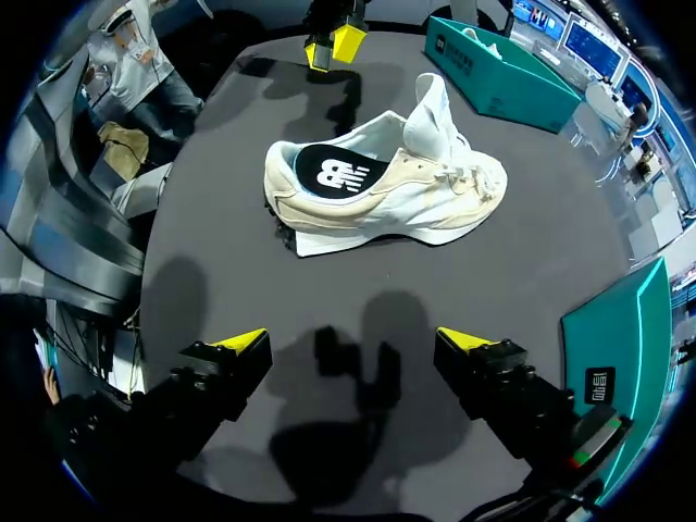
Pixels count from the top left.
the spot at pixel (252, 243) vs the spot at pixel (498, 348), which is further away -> spot at pixel (252, 243)
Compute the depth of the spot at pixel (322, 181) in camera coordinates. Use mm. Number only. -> 194
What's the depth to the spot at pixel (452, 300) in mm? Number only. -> 237
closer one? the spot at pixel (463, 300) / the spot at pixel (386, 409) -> spot at pixel (386, 409)
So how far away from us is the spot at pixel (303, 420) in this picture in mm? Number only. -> 191
